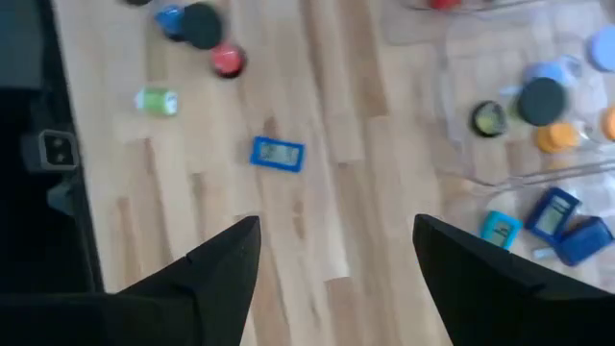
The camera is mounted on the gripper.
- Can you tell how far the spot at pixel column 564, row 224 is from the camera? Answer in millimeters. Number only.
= 376
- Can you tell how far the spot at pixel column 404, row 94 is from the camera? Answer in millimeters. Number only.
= 395
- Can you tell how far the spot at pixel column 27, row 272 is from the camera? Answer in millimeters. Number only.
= 398
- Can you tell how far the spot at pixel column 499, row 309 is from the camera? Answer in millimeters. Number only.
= 66
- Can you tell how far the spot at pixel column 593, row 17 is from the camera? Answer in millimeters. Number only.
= 392
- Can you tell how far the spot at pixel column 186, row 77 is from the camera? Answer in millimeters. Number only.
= 396
